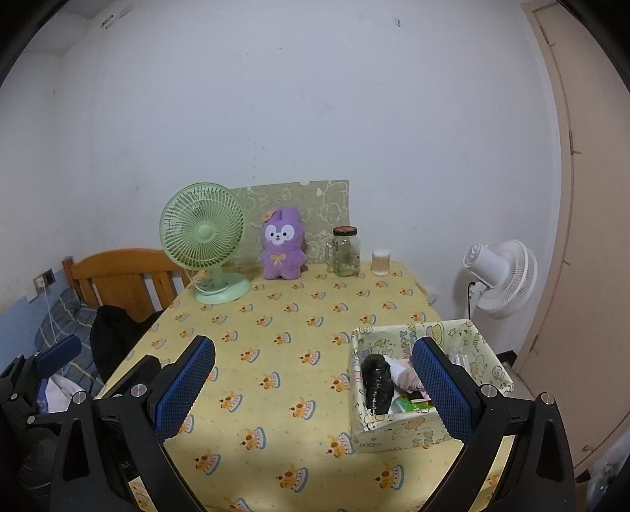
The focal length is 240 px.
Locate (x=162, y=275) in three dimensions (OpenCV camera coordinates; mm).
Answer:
(-606, 24, 841)

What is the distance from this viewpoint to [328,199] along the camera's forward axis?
75.9 cm

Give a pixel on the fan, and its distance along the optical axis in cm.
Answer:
[205,240], 51.9 cm

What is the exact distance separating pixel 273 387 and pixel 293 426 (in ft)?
0.275

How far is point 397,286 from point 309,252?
32.5 cm

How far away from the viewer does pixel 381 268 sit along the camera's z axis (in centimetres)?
71.9

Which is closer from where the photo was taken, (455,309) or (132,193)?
(132,193)

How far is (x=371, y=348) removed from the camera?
0.345 metres

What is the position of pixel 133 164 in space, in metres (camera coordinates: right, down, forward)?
(-0.693, -0.409, 0.681)

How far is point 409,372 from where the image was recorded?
0.911ft

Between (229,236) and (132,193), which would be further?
(132,193)

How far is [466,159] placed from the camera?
0.672 meters

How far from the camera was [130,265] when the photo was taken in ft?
2.698

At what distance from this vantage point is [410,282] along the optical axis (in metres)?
0.665

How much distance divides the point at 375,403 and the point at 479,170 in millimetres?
863

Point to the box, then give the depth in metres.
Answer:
(398,431), 0.208 metres

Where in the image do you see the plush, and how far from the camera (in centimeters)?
[282, 244], 71.3 centimeters

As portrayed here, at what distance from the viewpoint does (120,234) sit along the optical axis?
79.0 centimetres

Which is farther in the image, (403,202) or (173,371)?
(403,202)

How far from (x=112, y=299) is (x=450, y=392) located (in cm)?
132.8
